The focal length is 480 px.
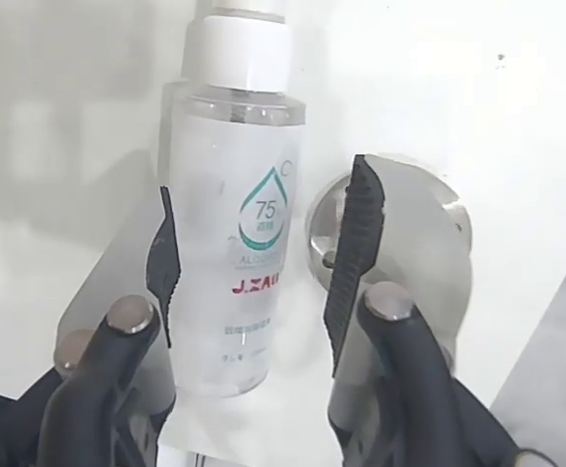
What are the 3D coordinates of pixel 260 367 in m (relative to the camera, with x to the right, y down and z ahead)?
(-0.009, 0.045, 0.162)

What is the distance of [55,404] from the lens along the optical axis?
0.073 meters

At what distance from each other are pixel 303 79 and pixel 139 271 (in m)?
0.091

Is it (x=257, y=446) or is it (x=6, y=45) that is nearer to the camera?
(x=6, y=45)

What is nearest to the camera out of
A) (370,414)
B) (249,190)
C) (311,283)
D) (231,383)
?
(370,414)

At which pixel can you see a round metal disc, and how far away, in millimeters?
(325, 224), 172 millimeters

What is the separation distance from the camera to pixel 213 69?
0.436ft

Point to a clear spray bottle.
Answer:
(240, 190)

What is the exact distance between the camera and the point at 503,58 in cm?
15.3

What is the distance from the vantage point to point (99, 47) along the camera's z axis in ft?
0.506

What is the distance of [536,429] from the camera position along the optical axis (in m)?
0.982

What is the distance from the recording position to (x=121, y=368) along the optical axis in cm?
7.8

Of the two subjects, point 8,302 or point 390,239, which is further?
point 8,302

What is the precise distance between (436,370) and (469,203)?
0.107m

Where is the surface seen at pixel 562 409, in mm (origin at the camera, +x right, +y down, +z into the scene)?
(546, 350, 965)

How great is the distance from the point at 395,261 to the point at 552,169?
107mm

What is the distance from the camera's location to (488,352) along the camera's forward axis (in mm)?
191

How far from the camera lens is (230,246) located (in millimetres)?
138
